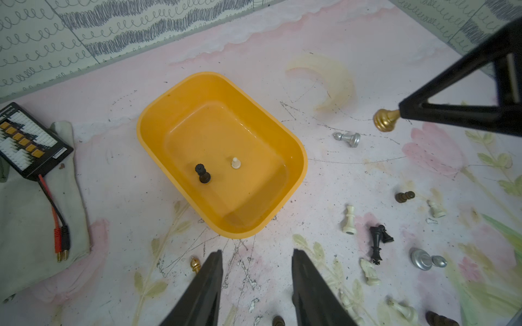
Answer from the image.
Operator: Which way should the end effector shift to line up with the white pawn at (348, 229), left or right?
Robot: Right
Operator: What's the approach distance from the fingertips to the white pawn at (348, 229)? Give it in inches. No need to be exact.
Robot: 5 inches
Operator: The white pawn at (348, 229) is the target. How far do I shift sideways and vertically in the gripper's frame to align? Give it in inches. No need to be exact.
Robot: 5 inches right; 5 inches down
